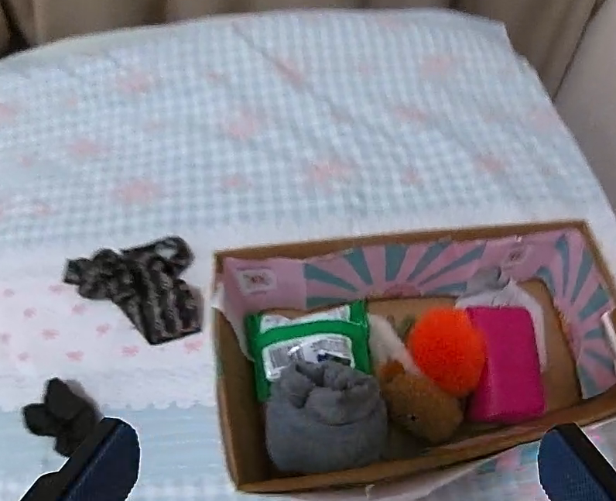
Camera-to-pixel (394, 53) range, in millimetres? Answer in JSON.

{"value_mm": 599}

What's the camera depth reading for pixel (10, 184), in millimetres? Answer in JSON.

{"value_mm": 499}

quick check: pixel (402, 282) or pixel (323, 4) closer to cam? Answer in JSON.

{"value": "pixel (402, 282)"}

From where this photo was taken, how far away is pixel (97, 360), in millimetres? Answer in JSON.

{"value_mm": 389}

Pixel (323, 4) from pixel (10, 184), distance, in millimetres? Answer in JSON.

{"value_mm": 500}

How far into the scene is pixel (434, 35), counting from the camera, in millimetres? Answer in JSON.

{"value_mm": 626}

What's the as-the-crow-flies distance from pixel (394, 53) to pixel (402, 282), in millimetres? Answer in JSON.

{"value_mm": 366}

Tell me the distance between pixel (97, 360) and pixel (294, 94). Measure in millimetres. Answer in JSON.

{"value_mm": 371}

